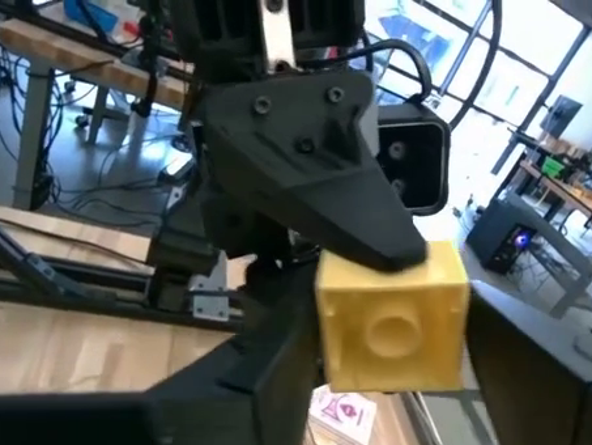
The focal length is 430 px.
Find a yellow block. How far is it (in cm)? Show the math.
Location: (391, 313)
Edge pixels: (320, 316), (465, 316)
Size in pixels = 465 - 320 = 145 px
Real size ≈ 3.1 cm
Depth = focal length × real size / size in pixels = 430 × 3.1 / 145 = 9.2 cm
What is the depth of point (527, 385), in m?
0.074
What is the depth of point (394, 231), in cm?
9.5
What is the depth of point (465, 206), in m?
4.628
